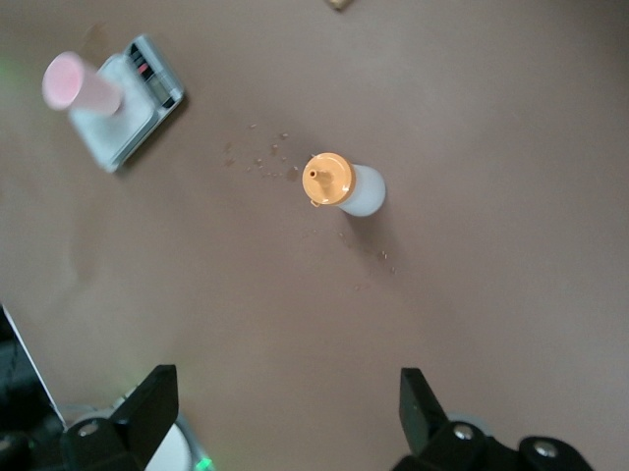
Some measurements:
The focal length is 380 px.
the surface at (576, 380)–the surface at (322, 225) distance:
37.8 centimeters
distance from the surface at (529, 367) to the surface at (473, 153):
28.2 centimeters
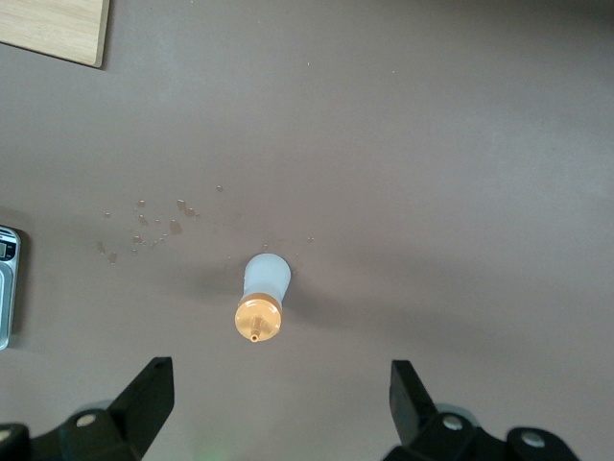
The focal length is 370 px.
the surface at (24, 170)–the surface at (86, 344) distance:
28.9 centimeters
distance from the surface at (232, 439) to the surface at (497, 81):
71.8 centimeters
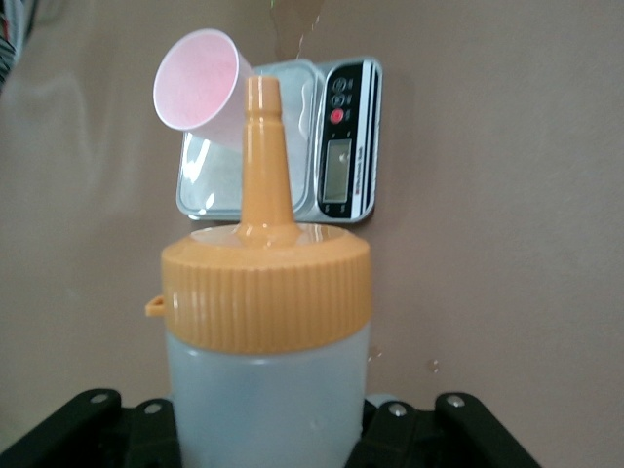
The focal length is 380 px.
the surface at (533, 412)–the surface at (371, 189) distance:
20.4 centimeters
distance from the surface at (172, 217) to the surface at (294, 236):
37.5 centimeters
